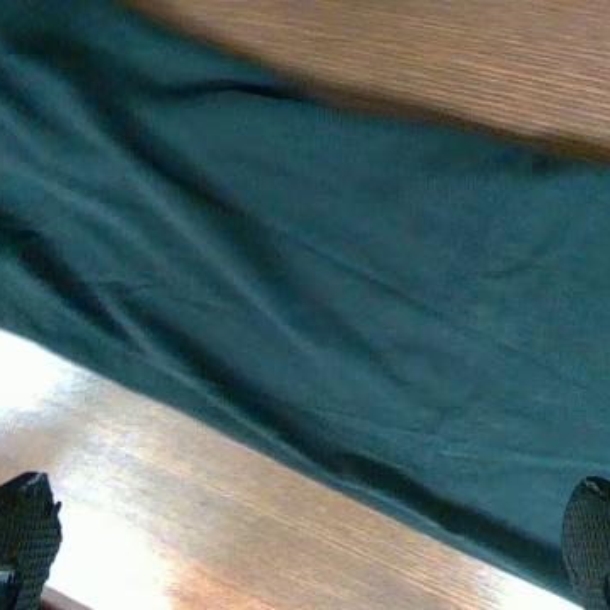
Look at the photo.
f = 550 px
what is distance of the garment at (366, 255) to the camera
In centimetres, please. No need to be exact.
25 centimetres
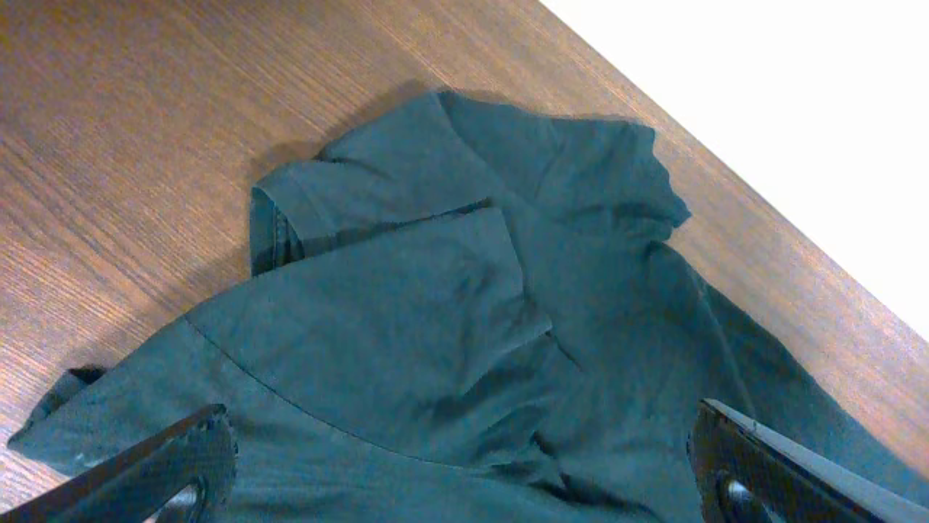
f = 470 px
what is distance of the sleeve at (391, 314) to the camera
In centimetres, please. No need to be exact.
33 centimetres
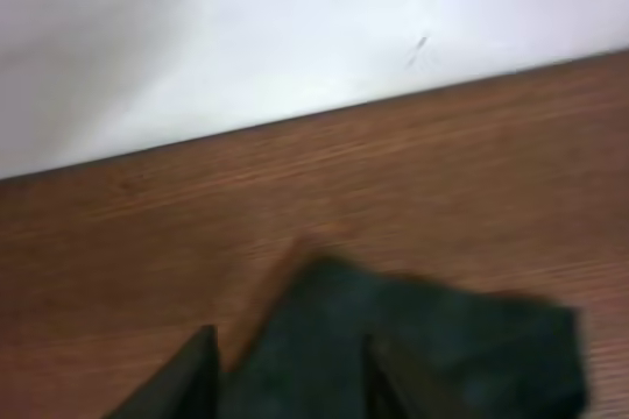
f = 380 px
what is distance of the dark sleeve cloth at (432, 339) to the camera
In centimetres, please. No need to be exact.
14 centimetres
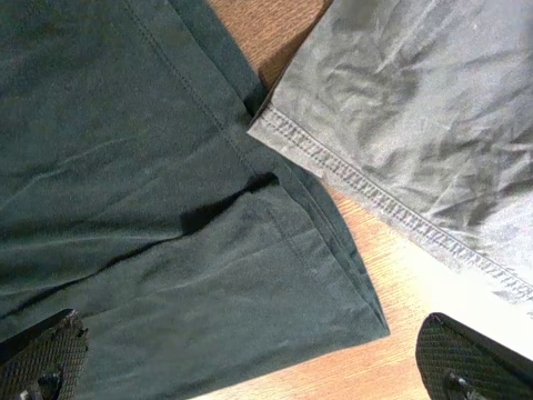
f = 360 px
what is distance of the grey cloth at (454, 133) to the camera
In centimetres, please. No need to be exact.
21 centimetres
